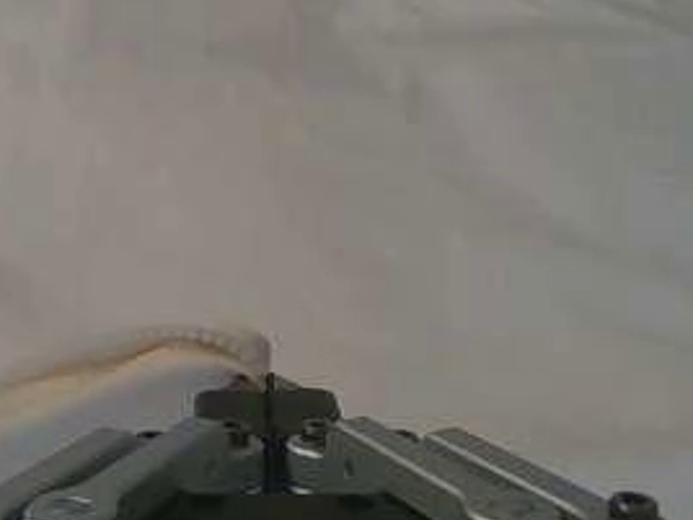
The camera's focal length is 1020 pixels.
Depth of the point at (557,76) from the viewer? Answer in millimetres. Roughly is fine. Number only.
594
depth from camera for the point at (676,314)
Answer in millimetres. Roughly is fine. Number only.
471
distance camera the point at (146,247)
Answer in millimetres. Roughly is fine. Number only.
529
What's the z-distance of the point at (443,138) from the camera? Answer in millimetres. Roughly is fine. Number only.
566
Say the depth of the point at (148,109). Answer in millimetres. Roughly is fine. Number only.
606
